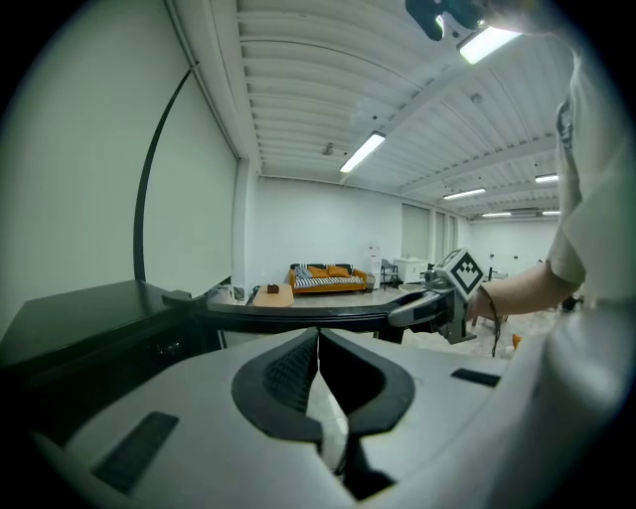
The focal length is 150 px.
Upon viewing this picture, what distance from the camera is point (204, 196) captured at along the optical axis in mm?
1328

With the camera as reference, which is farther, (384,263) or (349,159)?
(384,263)

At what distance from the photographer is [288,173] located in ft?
11.017

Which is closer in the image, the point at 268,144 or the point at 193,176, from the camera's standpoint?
the point at 193,176

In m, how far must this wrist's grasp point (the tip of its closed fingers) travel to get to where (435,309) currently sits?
0.212

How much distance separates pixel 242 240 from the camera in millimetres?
2381

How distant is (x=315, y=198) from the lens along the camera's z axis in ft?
12.137

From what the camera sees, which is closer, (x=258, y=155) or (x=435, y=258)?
(x=258, y=155)

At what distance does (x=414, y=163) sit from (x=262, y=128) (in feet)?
9.956

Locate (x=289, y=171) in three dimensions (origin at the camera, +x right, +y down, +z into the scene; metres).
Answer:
(-0.665, -2.030, 3.358)

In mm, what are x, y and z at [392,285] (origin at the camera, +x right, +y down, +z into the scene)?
(2258, 944, 4192)

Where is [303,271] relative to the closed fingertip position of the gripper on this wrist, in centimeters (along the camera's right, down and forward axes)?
(-32.3, 35.6, 338.5)

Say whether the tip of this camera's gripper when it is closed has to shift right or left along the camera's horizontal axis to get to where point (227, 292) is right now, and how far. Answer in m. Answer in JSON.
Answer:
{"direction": "left", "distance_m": 1.057}

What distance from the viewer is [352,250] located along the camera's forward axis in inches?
159.50

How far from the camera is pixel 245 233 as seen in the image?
2.458m

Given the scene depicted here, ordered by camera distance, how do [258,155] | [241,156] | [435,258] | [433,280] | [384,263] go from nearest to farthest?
[433,280]
[241,156]
[258,155]
[384,263]
[435,258]

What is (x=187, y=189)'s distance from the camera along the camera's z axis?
1008 millimetres

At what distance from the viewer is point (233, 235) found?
232.4 centimetres

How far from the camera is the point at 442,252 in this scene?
488.2 cm

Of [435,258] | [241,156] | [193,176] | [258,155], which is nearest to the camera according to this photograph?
[193,176]

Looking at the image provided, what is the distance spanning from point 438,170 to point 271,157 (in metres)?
3.776

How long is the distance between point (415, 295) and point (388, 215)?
15.190 feet

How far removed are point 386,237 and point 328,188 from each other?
223.1cm

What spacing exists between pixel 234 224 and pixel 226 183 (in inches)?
26.97

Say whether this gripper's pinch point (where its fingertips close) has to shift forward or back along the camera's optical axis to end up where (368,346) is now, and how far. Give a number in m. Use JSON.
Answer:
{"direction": "back", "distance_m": 0.030}

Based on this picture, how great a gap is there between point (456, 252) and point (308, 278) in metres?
3.204

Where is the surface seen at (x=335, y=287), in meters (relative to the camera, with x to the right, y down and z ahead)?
(0.421, 0.763, 3.366)
